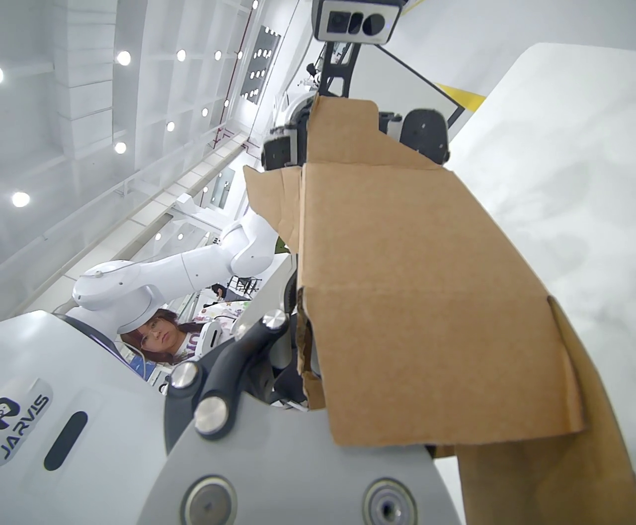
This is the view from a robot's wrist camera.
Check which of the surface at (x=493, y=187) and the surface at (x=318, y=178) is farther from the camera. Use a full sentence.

Comparing the surface at (x=318, y=178) and the surface at (x=493, y=187), the more distant object is the surface at (x=493, y=187).

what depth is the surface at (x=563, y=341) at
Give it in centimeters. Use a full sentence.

From the lens, the surface at (x=563, y=341) is about 6.2 cm away.

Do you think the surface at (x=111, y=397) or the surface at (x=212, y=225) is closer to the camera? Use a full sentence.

Of the surface at (x=111, y=397) and the surface at (x=212, y=225), the one in front from the camera's view is the surface at (x=111, y=397).

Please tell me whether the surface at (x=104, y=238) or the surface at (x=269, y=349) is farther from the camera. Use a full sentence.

Of the surface at (x=104, y=238) and the surface at (x=269, y=349), the camera is farther from the surface at (x=104, y=238).

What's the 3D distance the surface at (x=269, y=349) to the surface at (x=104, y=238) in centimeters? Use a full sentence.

The surface at (x=269, y=349) and the surface at (x=104, y=238) sit about 560.0 cm from each other.

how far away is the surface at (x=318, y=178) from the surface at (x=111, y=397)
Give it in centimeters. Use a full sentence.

The surface at (x=111, y=397) and the surface at (x=318, y=178) are 43.6 cm apart.

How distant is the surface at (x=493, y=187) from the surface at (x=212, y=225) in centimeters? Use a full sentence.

The segment joining the surface at (x=212, y=225) and the surface at (x=493, y=187) has a length of 562.5 cm.

